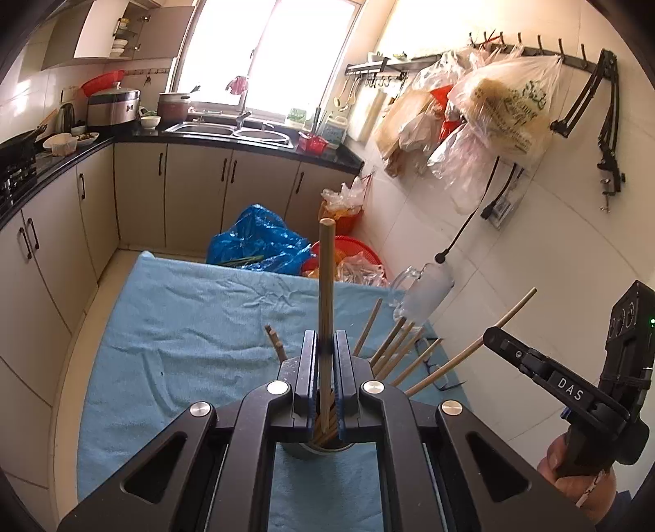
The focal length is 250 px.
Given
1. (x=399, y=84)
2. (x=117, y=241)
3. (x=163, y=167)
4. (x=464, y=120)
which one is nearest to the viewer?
(x=464, y=120)

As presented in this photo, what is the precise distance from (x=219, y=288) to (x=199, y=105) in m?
1.66

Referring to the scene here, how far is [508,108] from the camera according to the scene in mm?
333

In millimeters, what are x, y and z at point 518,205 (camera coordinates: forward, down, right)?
(489, -173, 492)

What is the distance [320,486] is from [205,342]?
11.15 inches

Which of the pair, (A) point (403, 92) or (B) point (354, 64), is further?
(B) point (354, 64)

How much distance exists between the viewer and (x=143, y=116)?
1.01 m

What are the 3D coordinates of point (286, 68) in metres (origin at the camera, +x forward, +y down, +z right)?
(1.323, -1.440, -0.278)

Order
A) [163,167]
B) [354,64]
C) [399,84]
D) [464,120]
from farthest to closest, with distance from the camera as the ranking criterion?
1. [354,64]
2. [163,167]
3. [399,84]
4. [464,120]

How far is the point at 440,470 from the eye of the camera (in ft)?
0.17

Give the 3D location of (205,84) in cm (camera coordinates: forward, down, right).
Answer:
(125.4, -132.9, -84.7)

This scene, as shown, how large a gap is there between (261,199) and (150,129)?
833 millimetres

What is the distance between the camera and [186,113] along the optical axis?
1.22 metres

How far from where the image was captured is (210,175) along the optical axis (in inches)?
45.97

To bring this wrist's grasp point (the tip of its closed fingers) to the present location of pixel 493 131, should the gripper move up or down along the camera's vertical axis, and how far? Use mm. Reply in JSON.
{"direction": "up", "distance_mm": 349}

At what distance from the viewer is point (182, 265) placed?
0.47 meters

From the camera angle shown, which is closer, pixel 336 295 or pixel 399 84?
pixel 336 295

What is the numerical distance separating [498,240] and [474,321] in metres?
0.23

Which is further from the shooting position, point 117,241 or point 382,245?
point 117,241

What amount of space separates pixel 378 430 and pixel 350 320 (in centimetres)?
46.4

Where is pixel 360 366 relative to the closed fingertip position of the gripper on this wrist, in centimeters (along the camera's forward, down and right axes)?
(-3.6, 0.2, 1.4)

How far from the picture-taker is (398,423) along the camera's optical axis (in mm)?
62

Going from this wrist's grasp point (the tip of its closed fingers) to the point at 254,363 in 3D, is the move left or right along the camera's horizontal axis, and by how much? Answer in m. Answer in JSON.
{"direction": "left", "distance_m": 0.115}

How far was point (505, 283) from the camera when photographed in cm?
52.1

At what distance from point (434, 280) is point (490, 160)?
40.2cm

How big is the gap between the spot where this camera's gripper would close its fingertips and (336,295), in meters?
0.44

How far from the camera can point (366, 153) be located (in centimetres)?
128.9
